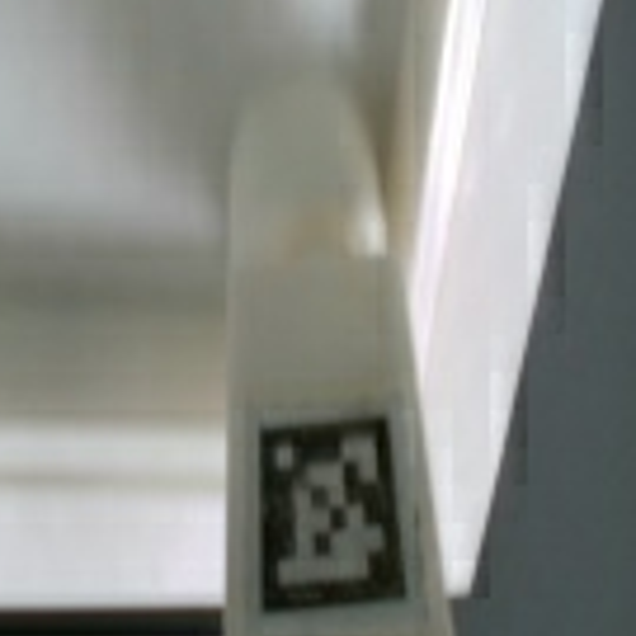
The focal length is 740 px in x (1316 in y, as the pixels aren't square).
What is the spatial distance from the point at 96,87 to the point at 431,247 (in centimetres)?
6.9

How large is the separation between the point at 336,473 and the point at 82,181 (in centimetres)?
7.8

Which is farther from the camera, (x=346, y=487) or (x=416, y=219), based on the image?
(x=416, y=219)

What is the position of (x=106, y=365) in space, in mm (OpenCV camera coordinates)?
(-45, 6, 158)

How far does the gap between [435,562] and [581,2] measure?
62 mm

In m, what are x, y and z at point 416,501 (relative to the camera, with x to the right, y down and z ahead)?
(0.014, 0.015, 0.105)

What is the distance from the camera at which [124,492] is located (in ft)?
0.511

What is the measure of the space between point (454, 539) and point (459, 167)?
57 mm

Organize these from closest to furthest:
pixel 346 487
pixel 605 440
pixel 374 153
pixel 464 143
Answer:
pixel 346 487 < pixel 464 143 < pixel 374 153 < pixel 605 440

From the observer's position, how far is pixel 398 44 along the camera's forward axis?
15.5 cm

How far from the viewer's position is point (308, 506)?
10.5 centimetres

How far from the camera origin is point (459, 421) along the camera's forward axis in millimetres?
159

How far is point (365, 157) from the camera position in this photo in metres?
0.148

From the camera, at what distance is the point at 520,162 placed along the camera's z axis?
0.450 ft

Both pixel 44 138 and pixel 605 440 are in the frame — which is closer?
pixel 44 138

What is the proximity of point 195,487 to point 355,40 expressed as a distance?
6.2 centimetres

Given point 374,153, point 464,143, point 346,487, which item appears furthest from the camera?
point 374,153

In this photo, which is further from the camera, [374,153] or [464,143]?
[374,153]

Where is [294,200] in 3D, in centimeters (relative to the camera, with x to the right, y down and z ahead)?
(-0.4, -1.2, 13.5)

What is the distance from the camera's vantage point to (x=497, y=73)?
0.427 feet

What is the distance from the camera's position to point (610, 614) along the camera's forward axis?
23.2 centimetres

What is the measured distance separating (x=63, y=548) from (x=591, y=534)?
148 mm

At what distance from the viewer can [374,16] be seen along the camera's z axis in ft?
0.499
